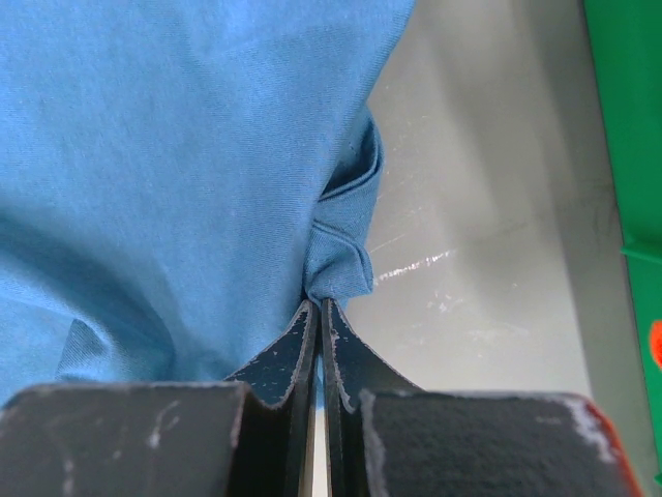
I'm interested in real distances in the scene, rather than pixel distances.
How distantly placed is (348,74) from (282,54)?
2.4cm

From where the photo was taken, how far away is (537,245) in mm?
173

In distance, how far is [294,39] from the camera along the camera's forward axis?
0.139 m

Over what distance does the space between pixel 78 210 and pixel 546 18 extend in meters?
0.189

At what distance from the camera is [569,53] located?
15.5cm

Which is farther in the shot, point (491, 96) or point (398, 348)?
point (398, 348)

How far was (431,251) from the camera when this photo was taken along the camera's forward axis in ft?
0.552

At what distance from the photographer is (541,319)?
18.1cm

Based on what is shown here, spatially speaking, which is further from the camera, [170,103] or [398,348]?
[398,348]

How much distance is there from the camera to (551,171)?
0.166 meters

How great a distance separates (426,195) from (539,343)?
0.291 feet

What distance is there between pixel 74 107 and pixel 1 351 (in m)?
0.096

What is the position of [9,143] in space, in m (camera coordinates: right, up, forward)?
(-0.110, 0.037, 0.138)

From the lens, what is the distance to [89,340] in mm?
150

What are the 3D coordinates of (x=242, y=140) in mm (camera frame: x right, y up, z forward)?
(-32, 41, 148)

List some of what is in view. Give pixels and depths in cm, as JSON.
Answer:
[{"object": "blue t-shirt", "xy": [186, 166], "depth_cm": 14.9}]

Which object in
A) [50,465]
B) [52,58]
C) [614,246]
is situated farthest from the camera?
[614,246]

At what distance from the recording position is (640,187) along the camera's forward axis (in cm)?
15.1
